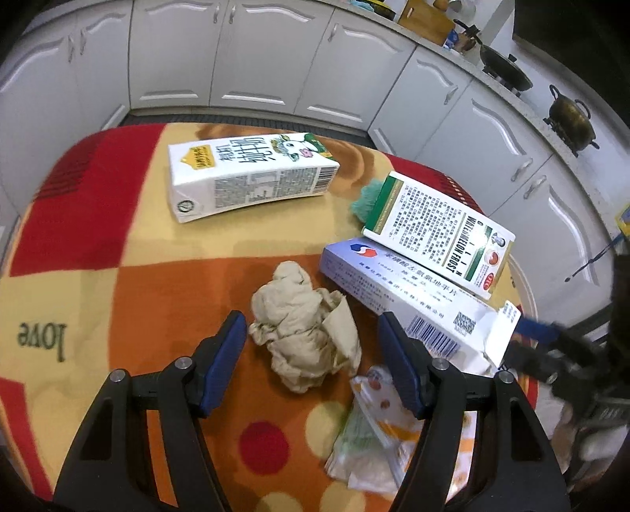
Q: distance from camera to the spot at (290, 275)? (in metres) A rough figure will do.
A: 0.12 metres
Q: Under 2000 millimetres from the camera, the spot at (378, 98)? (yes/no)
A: yes
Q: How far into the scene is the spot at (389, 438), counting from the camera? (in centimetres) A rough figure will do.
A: 8 centimetres
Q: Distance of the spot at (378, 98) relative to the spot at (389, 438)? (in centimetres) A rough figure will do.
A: 146 centimetres
